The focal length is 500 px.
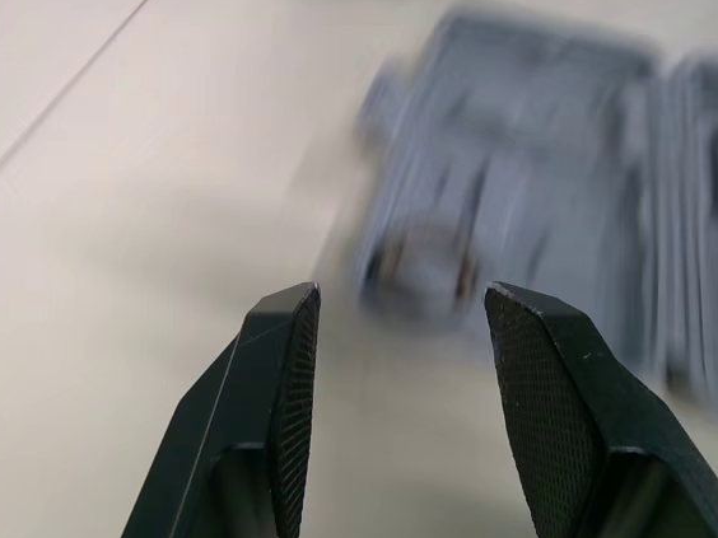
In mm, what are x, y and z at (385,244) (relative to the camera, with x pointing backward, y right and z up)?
(-204, 10, 10)

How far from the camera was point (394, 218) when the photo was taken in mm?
211

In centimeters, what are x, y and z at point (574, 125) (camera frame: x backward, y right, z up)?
(-24.2, 10.5, 7.0)

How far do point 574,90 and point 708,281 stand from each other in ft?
0.380

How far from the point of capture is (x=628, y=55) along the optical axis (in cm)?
26.2

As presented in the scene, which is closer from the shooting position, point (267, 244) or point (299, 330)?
point (299, 330)

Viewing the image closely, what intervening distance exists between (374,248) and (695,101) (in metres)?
0.183

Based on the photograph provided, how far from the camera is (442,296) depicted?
19.3cm

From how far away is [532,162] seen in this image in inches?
9.06

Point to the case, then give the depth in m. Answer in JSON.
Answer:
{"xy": [544, 207], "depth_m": 0.219}

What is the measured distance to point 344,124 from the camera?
250 millimetres

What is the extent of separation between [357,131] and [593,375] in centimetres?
20.4

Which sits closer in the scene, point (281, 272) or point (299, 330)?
point (299, 330)

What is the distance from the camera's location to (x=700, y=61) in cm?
25.4

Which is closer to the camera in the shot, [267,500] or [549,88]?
[267,500]

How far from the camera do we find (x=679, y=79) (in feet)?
0.813

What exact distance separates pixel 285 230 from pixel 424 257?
62 millimetres

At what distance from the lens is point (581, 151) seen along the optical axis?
23.4 cm
